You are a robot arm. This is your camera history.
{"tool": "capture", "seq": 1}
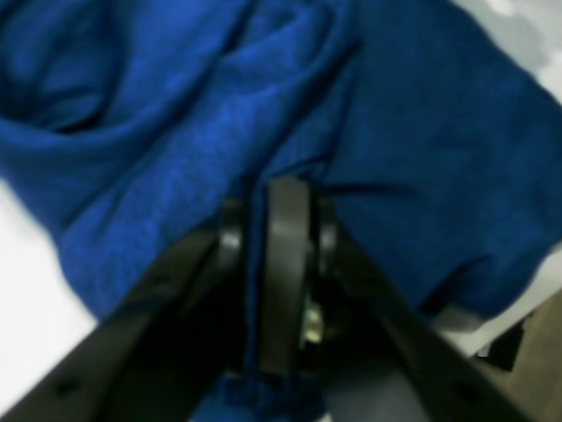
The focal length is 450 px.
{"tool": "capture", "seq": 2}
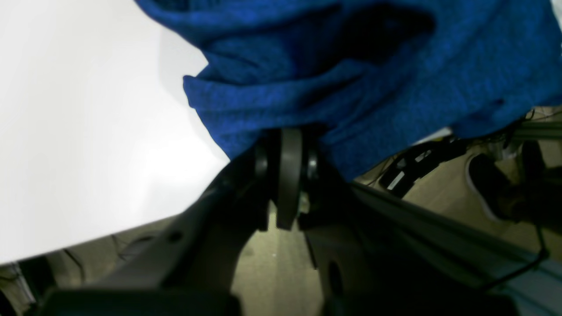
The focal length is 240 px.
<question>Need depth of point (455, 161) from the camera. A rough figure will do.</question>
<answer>978 mm</answer>
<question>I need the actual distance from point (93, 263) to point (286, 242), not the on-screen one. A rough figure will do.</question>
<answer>696 mm</answer>
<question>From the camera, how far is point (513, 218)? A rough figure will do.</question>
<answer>906 mm</answer>
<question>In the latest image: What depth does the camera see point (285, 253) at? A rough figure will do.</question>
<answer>921 mm</answer>
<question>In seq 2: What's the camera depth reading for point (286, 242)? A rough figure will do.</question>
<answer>918 mm</answer>
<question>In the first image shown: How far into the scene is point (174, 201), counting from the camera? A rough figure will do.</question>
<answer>129 mm</answer>
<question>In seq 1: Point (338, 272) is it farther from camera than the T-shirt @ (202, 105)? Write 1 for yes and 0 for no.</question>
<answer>0</answer>
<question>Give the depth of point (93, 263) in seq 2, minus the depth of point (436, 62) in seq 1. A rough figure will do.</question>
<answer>684 mm</answer>
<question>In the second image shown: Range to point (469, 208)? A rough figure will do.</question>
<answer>1005 mm</answer>
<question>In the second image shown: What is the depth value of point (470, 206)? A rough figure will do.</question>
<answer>1005 mm</answer>
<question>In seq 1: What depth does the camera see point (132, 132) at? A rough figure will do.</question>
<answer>134 mm</answer>
